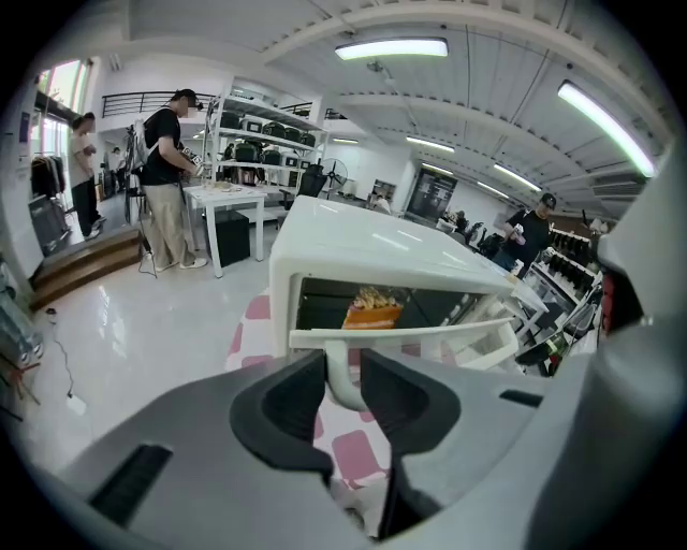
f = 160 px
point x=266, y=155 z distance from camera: 1973 mm
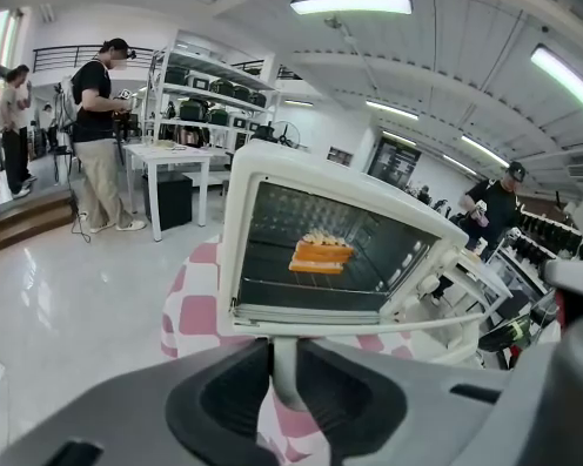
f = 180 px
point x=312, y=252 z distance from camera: 300 mm
